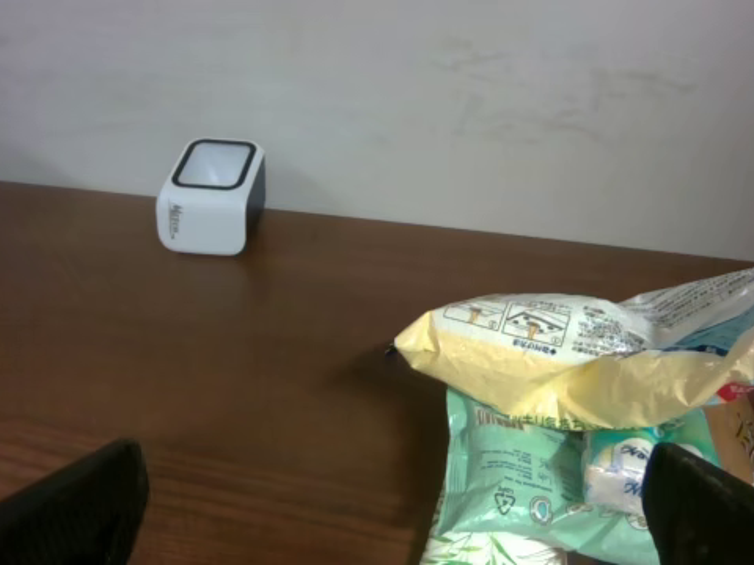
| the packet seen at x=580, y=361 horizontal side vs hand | right |
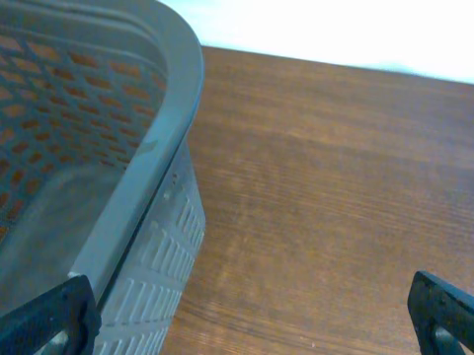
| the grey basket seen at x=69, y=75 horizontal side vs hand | left |
